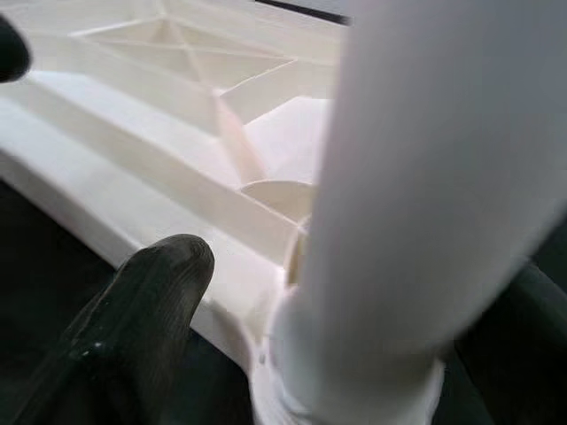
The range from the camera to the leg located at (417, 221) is 5.1 cm.
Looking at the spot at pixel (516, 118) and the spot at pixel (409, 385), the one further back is the spot at pixel (409, 385).
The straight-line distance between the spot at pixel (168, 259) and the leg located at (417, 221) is 4.9 cm.
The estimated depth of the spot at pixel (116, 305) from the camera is 6.1 cm.
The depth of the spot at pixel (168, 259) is 7.4 cm.
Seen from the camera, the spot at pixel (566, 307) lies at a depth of 6.2 cm.
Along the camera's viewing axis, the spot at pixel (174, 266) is 7.3 cm out.
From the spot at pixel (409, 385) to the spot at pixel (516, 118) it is 5.1 cm.
